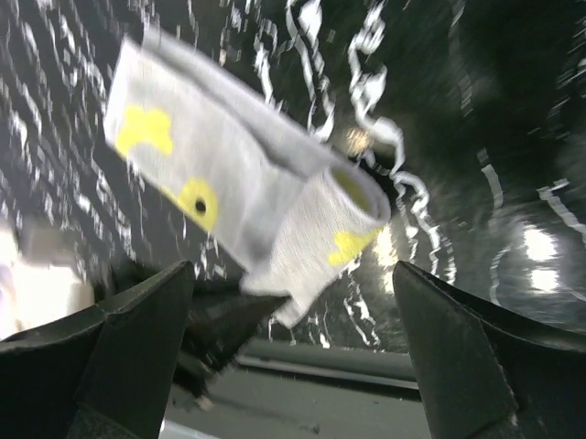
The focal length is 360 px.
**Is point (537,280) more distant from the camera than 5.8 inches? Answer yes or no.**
Yes.

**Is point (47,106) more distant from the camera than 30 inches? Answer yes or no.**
No.

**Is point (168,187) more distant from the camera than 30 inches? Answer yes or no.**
No.

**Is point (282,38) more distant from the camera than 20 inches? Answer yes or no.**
No.

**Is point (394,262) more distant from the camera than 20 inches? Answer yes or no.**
No.

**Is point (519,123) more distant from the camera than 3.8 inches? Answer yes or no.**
Yes.

